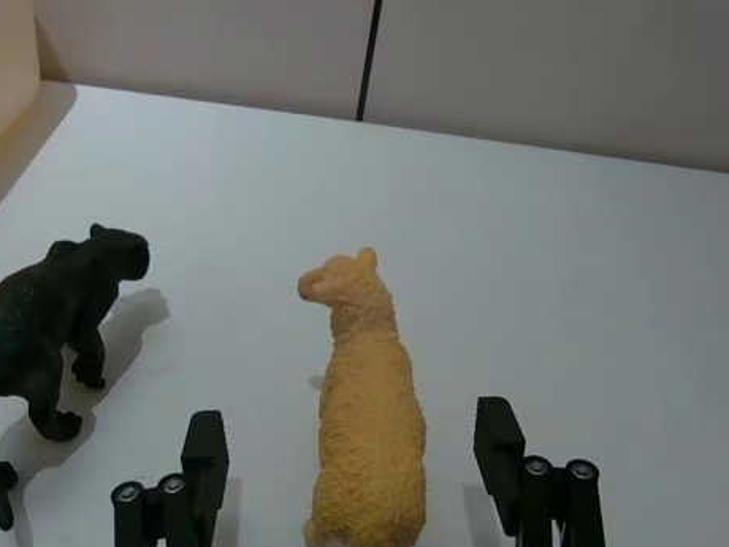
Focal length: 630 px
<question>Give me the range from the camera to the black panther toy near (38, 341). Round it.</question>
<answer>Approximately 17 centimeters</answer>
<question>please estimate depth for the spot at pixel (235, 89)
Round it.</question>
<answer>Approximately 40 centimeters</answer>
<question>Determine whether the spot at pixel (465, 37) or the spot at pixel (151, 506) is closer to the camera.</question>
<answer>The spot at pixel (151, 506)</answer>
